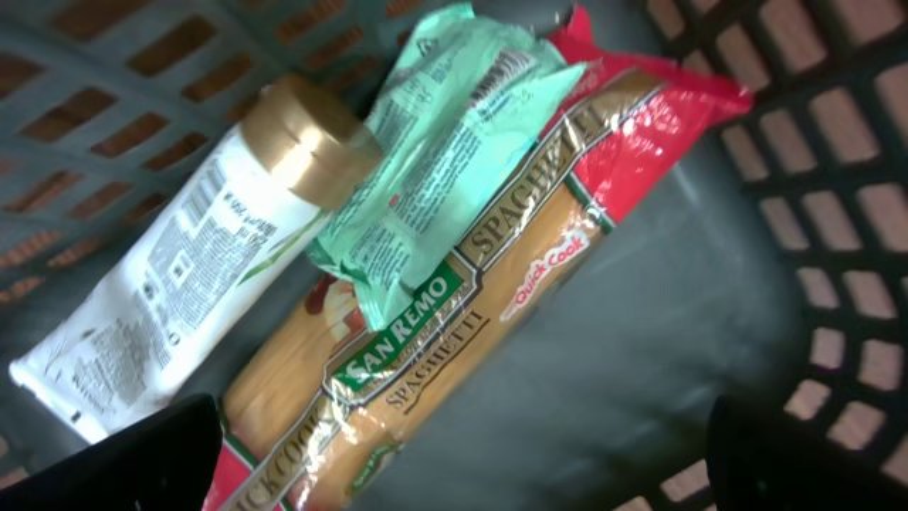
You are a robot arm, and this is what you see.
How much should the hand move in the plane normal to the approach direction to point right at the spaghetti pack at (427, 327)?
left 0.4 inches, then down 1.3 inches
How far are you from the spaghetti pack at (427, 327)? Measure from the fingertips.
3.5 inches
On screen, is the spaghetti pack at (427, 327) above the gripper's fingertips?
yes
